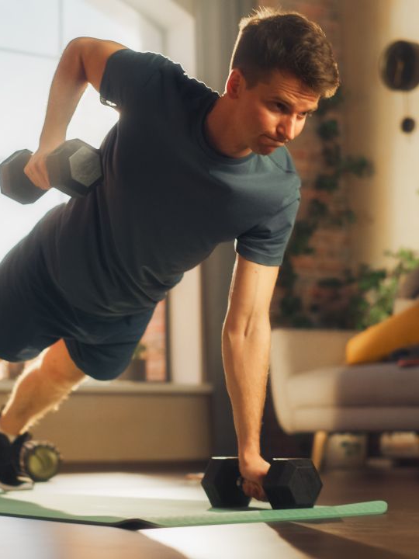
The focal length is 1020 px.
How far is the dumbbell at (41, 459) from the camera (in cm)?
342.2
